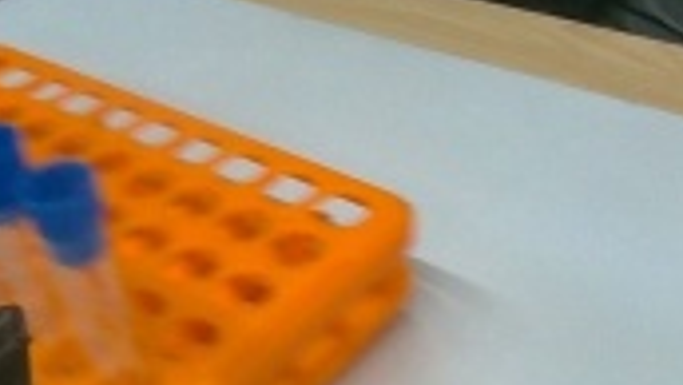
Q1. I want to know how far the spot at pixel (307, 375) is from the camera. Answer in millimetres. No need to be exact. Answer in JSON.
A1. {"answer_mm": 259}

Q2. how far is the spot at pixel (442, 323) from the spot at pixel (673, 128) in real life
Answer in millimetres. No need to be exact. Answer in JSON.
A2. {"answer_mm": 150}

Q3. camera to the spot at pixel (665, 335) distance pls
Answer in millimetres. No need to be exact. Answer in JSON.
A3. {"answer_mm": 279}

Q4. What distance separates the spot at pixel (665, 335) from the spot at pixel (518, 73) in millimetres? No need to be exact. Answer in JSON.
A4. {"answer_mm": 179}

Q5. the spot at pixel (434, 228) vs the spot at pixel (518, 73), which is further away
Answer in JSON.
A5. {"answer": "spot at pixel (518, 73)"}

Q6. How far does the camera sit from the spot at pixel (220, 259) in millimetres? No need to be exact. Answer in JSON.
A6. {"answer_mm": 260}

